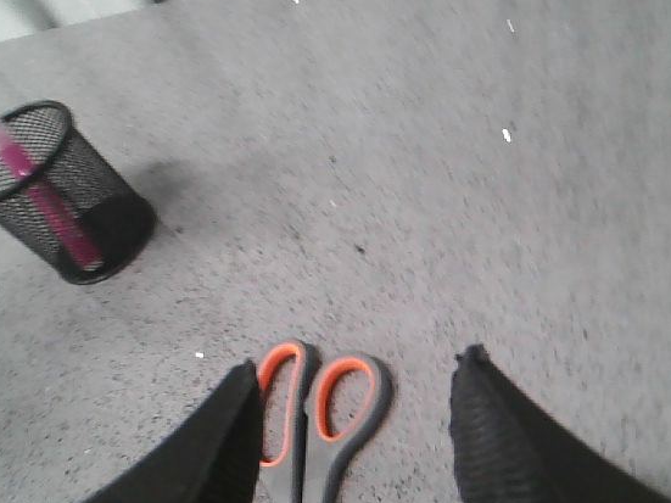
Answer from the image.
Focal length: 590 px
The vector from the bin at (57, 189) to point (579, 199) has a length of 0.316 m.
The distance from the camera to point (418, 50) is 0.468 m.
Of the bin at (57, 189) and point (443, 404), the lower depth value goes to point (443, 404).
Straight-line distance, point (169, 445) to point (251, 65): 0.498 m.
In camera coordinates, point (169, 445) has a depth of 0.084 m.
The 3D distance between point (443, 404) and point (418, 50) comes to 0.293 m.
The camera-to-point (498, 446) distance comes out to 0.084 m.
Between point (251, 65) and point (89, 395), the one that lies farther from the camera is point (251, 65).
